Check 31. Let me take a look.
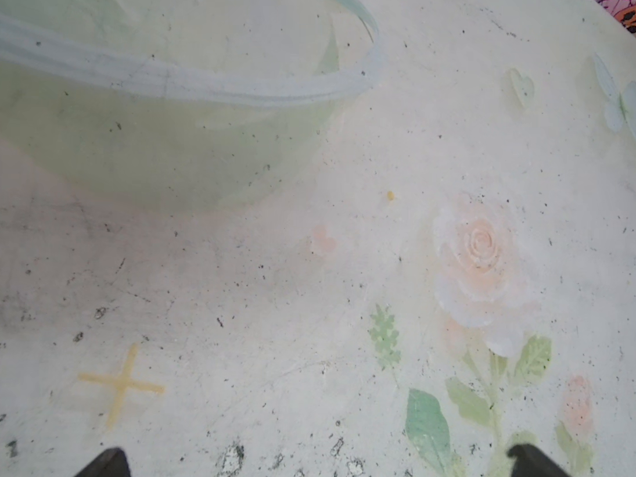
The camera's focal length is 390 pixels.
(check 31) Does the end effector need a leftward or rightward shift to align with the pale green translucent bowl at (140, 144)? Left, as far as I can tell.
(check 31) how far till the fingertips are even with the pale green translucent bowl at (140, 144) Close to 125 mm.
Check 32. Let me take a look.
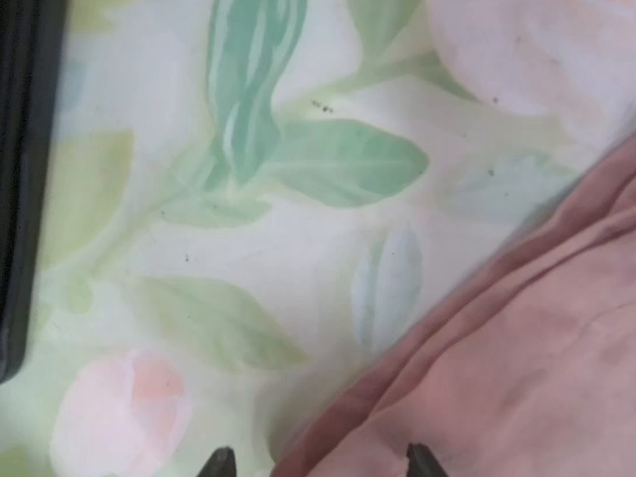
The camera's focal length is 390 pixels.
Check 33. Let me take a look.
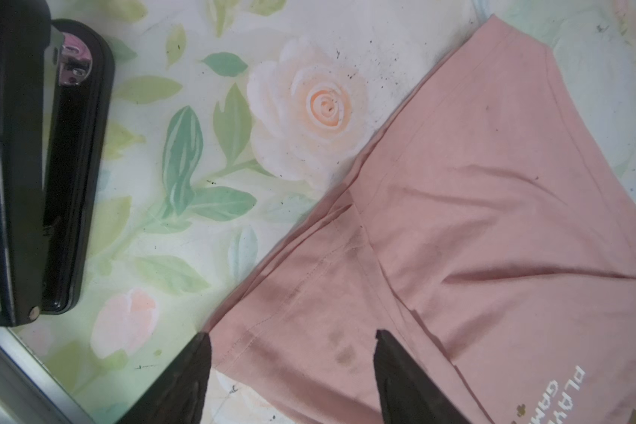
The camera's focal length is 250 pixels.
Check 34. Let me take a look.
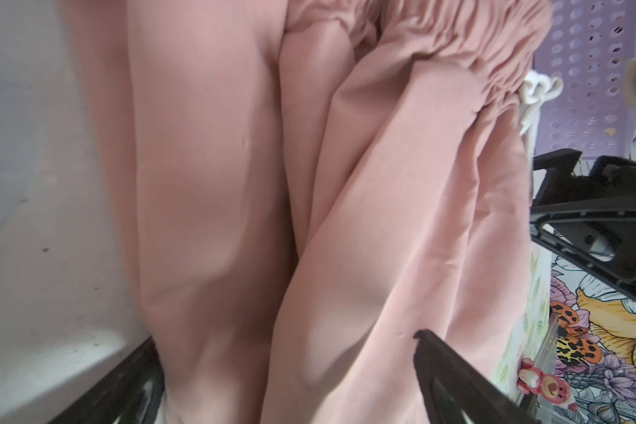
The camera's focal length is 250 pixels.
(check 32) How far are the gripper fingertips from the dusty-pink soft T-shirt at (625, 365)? Around 87 mm to the dusty-pink soft T-shirt at (625, 365).
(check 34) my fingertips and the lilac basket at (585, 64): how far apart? About 450 mm from the lilac basket at (585, 64).
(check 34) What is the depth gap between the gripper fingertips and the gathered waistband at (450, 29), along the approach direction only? That'd be 34 mm.
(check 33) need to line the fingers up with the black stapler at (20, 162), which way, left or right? Confirmed: left.
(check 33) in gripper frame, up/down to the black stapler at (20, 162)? Move 53 mm up.
